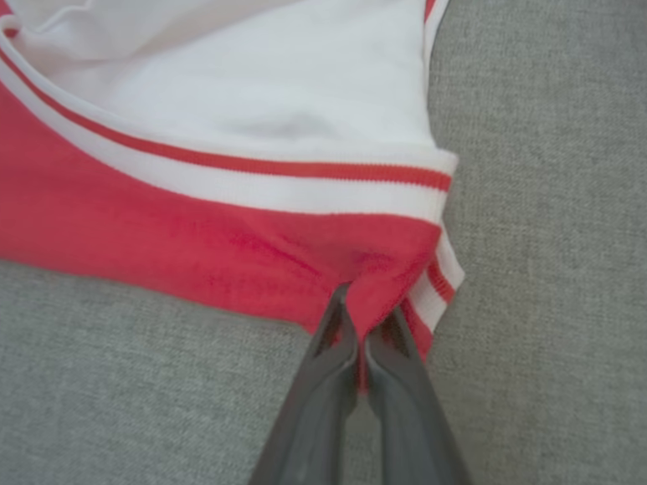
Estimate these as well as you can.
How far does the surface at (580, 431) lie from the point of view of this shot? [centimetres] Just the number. 8.4
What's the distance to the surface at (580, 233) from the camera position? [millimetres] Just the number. 100
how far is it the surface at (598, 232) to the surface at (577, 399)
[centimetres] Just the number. 4.3
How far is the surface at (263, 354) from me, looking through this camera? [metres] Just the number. 0.109
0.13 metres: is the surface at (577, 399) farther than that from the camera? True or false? False
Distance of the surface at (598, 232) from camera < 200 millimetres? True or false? True
